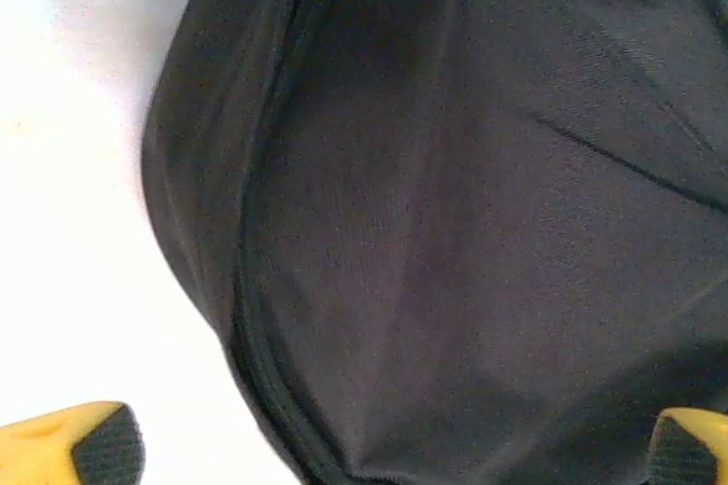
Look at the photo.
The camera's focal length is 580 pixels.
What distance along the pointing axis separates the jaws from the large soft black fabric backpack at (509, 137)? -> 21.1 cm
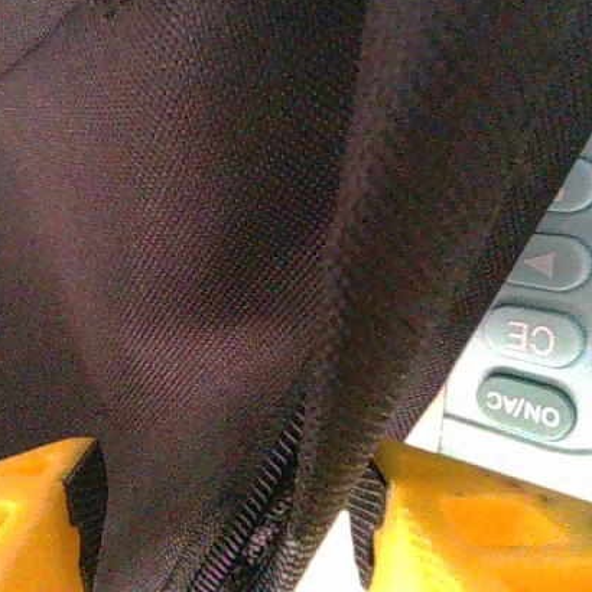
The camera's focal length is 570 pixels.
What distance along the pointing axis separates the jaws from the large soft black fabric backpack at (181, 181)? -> 3.5 cm
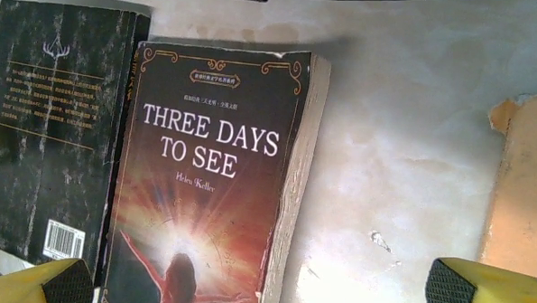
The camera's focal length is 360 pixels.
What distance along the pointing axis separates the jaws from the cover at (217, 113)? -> 13.4 cm
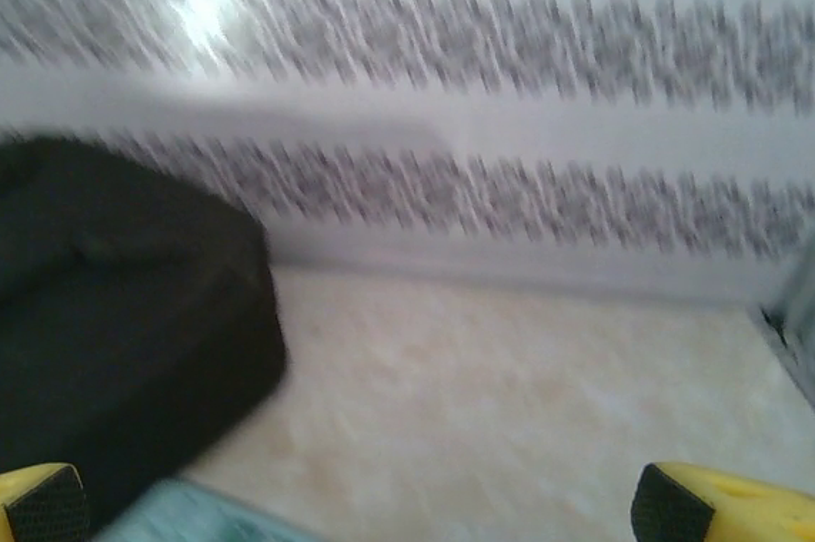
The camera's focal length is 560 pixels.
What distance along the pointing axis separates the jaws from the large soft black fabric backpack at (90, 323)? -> 19.6 cm
